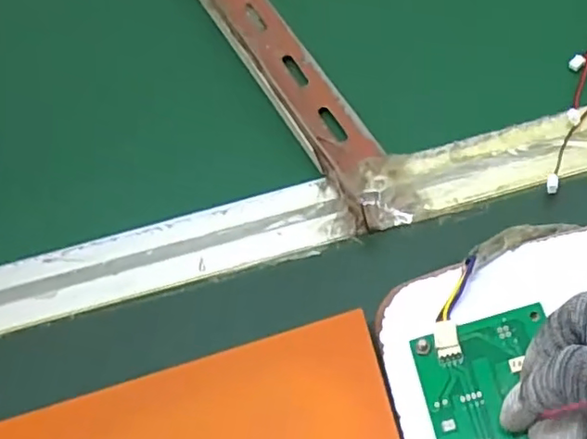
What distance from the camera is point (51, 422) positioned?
29.5 cm

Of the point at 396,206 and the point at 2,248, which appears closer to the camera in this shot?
the point at 396,206

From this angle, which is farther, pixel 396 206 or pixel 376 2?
pixel 376 2

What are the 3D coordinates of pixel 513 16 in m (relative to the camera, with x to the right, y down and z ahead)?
(0.199, -0.183, 0.544)

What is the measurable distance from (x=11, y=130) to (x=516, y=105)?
0.458 metres

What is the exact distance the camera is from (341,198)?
35.0 cm

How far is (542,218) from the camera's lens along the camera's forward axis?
0.323m

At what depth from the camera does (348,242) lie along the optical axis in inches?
13.34

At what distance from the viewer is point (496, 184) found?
0.335m

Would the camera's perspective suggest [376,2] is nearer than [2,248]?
Yes

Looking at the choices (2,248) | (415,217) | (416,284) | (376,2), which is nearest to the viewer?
(416,284)

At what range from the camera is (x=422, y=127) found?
1.849ft

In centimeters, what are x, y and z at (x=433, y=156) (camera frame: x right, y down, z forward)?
(8.2, -3.7, 35.2)

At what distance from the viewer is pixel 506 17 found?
1.787 feet

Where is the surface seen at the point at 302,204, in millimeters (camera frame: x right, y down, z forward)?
(8, -8, 358)

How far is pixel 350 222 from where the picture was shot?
34.4 cm

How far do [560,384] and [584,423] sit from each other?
2.9cm

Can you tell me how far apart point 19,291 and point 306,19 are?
0.294 metres

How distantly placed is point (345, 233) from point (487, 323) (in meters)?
0.099

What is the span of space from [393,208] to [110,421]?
17.1cm

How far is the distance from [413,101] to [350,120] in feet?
0.652

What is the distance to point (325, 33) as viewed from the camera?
53.1 cm

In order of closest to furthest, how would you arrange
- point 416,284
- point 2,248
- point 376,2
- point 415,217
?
1. point 416,284
2. point 415,217
3. point 376,2
4. point 2,248
